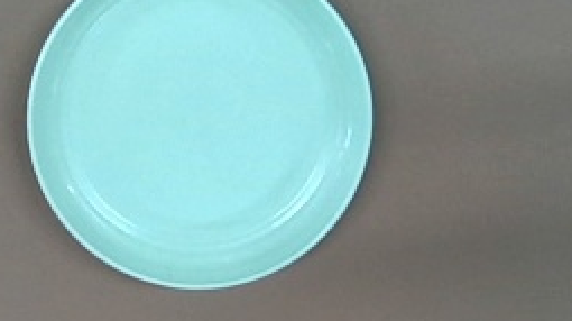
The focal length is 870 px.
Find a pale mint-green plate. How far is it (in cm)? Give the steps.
Position in the image: (203, 115)
Endpoints: (28, 118), (371, 118)
Apparent size = 371 − 28 = 343 px
Real size ≈ 19.8 cm
Distance from the camera = focal length × real size / apparent size = 870 × 19.8 / 343 = 50.2 cm
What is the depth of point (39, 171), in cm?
50.4
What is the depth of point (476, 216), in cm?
54.2
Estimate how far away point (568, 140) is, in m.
0.528
